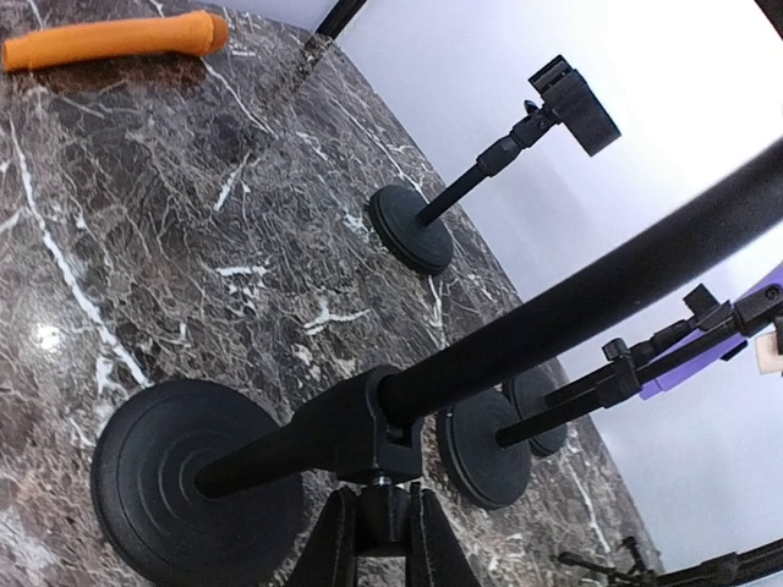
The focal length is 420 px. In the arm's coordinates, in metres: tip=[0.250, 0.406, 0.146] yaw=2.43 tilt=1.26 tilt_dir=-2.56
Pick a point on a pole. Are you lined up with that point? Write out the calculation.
Pole: pixel (738, 208)
Where the gripper would land if lowered vertically: (219, 535)
Gap right in the picture ≈ -0.012 m (as if seen from straight overhead; perspective puts the point's pixel right of the landing spot)
Gap up in the picture ≈ 0.016 m
Picture right, in the arm's axes = (cos(yaw), sin(yaw)) = (cos(2.43), sin(2.43)) = (-0.757, 0.653)
Picture up, in the arm's axes = (-sin(yaw), cos(yaw)) = (-0.653, -0.757)
Move = gap right × picture right + gap up × picture up = -0.012 × (-0.757, 0.653) + 0.016 × (-0.653, -0.757) = (-0.001, -0.020) m
Target = tip + move = (0.250, 0.406) + (-0.001, -0.020) = (0.249, 0.386) m
Distance to move = √((-0.001)² + (-0.020)²) = 0.02002 m
Lined up (within 0.02 m)? 0.02002 ≥ 0.02, so no
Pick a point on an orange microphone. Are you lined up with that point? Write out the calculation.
Orange microphone: pixel (197, 33)
Where the gripper would land if lowered vertically: (219, 535)
Gap right in the picture ≈ -0.152 m
Gap up in the picture ≈ 0.385 m
Picture right, in the arm's axes = (cos(yaw), sin(yaw)) = (cos(2.43), sin(2.43)) = (-0.757, 0.653)
Picture up, in the arm's axes = (-sin(yaw), cos(yaw)) = (-0.653, -0.757)
Move = gap right × picture right + gap up × picture up = -0.152 × (-0.757, 0.653) + 0.385 × (-0.653, -0.757) = (-0.136, -0.391) m
Target = tip + move = (0.250, 0.406) + (-0.136, -0.391) = (0.114, 0.015) m
Distance to move = √((-0.136)² + (-0.391)²) = 0.414 m
Lined up (within 0.02 m)? 0.414 ≥ 0.02, so no
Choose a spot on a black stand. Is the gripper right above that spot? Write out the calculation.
Black stand: pixel (409, 226)
Where the gripper would land if lowered vertically: (219, 535)
Gap right in the picture ≈ 0.126 m
Gap up in the picture ≈ 0.299 m
Picture right, in the arm's axes = (cos(yaw), sin(yaw)) = (cos(2.43), sin(2.43)) = (-0.757, 0.653)
Picture up, in the arm's axes = (-sin(yaw), cos(yaw)) = (-0.653, -0.757)
Move = gap right × picture right + gap up × picture up = 0.126 × (-0.757, 0.653) + 0.299 × (-0.653, -0.757) = (-0.291, -0.144) m
Target = tip + move = (0.250, 0.406) + (-0.291, -0.144) = (-0.041, 0.262) m
Distance to move = √((-0.291)² + (-0.144)²) = 0.325 m
Lined up (within 0.02 m)? 0.325 ≥ 0.02, so no
